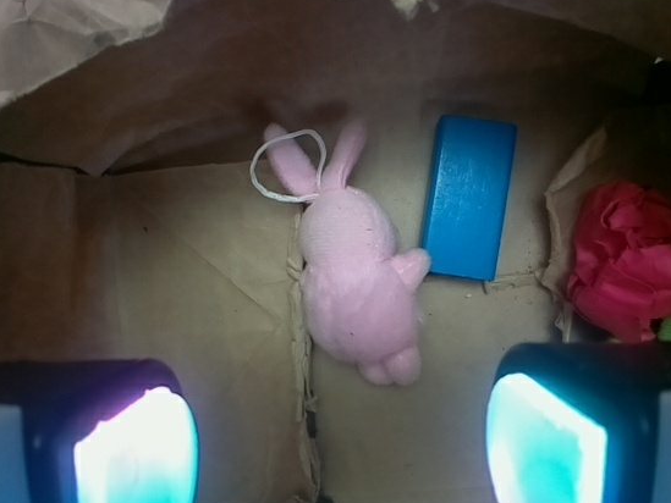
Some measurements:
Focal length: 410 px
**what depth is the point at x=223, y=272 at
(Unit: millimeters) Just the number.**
171

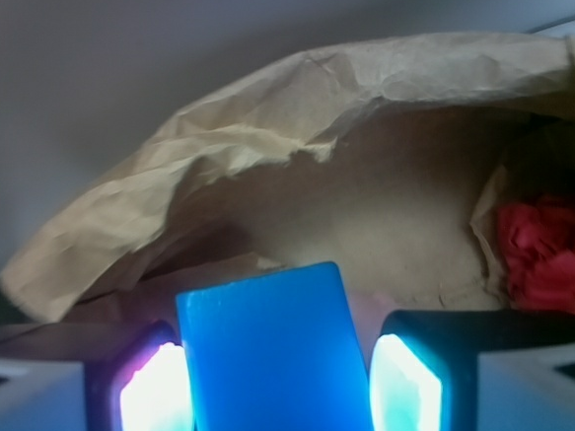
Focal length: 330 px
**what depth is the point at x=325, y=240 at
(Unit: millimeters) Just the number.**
176

